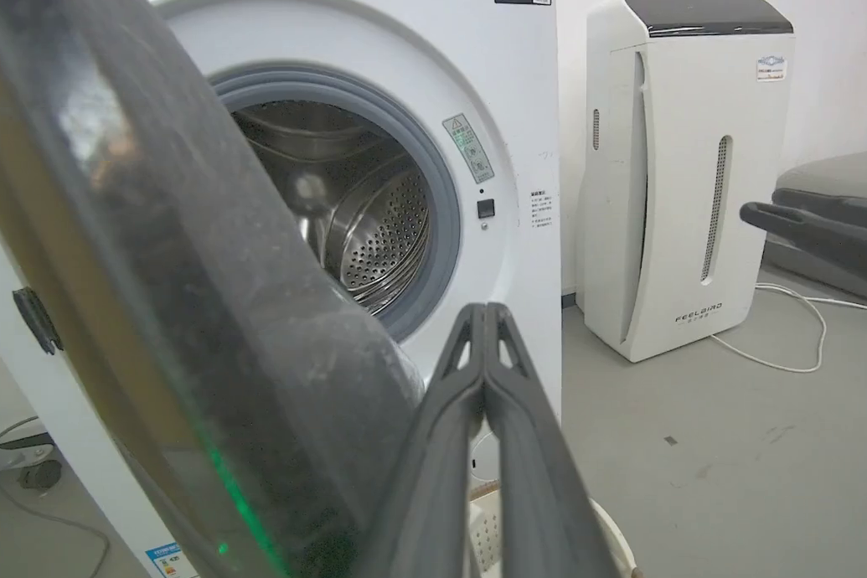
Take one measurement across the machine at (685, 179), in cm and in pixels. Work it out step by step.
Actual size ≈ 40.2 cm
Opposite edges: (585, 175), (774, 184)
Size in the image = √((774 - 585)² + (184 - 175)²) = 189 px
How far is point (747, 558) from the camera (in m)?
0.550
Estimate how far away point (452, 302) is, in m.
0.535
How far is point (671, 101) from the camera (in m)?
0.710
